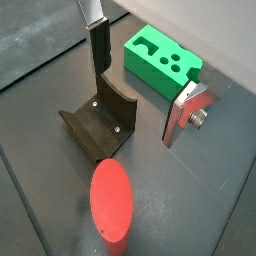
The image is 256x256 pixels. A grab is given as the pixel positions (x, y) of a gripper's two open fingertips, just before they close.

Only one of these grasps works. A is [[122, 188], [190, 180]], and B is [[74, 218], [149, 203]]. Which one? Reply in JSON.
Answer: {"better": "B", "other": "finger_hits_object"}

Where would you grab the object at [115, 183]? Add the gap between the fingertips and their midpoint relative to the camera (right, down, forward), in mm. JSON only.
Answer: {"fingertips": [[84, 216], [140, 200]], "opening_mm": 57, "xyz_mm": [-12, 60, 156]}

